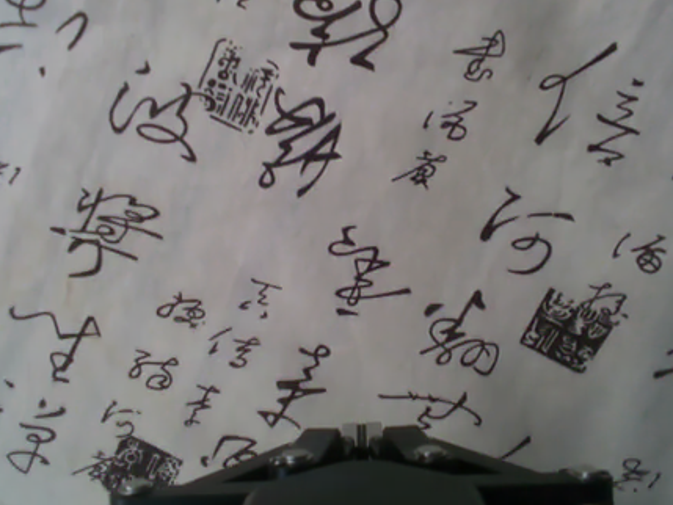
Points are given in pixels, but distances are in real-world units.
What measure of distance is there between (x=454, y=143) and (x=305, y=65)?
0.068 meters

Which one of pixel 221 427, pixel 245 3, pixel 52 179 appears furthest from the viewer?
pixel 221 427

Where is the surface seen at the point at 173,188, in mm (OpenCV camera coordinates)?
(-68, -27, 300)

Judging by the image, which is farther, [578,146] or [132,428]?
[132,428]

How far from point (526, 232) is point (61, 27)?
0.205m

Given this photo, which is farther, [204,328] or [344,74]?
[204,328]

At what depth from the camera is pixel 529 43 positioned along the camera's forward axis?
0.276m

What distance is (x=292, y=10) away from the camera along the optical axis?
0.913 ft

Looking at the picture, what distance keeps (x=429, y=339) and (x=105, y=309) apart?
0.141 metres

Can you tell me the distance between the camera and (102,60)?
0.950ft

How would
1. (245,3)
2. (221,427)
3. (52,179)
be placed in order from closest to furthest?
(245,3) → (52,179) → (221,427)

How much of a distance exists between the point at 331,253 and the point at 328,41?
0.284ft

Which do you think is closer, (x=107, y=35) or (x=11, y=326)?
(x=107, y=35)

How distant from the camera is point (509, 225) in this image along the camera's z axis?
11.57 inches

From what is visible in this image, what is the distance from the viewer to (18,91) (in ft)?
0.967

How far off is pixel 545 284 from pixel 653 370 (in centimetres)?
6.2

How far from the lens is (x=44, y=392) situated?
12.79 inches

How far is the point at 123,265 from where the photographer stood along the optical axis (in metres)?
0.309

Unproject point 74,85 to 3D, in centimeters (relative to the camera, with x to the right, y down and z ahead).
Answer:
(-10.5, -6.8, 29.3)

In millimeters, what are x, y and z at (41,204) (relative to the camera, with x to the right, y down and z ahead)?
(-123, -20, 305)

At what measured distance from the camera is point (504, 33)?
0.276 metres

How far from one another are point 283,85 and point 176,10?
50mm

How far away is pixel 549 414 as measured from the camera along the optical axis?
1.024ft
